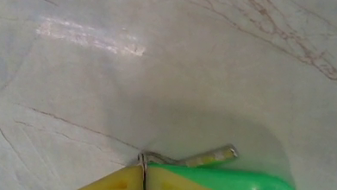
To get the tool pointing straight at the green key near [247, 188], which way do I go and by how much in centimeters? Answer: 2.8 centimeters right / 0.0 centimeters down
